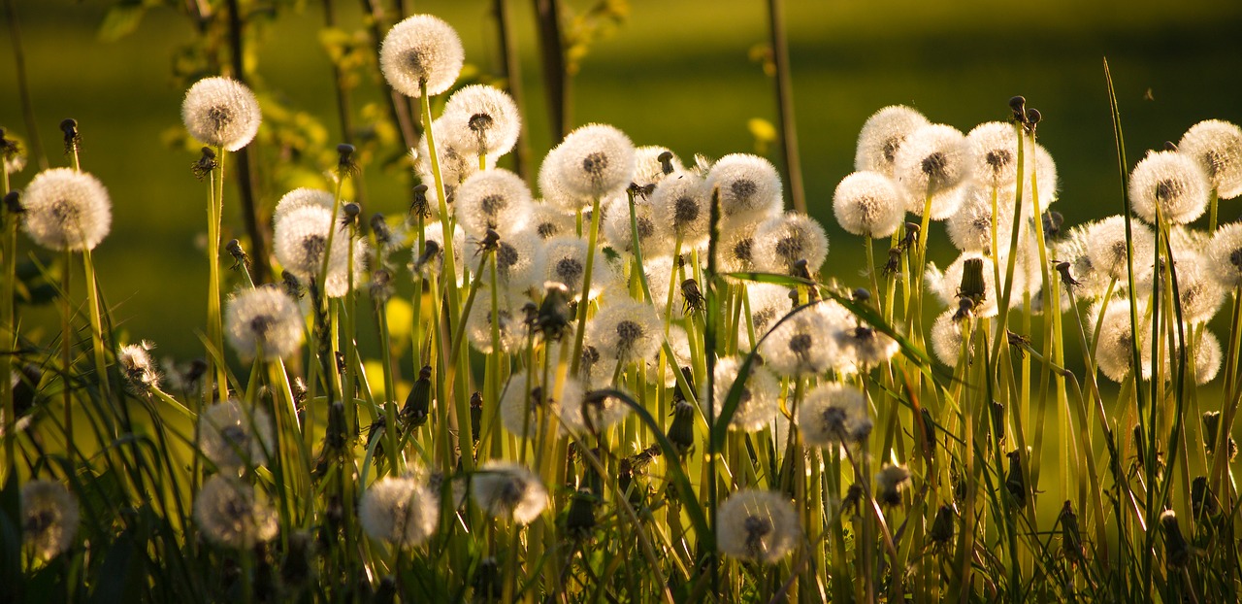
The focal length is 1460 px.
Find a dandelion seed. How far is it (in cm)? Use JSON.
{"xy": [66, 210], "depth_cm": 65.6}
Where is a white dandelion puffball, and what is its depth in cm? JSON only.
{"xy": [932, 169], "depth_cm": 71.1}
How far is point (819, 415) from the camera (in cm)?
61.7
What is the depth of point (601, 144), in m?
0.687
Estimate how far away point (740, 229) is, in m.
0.721
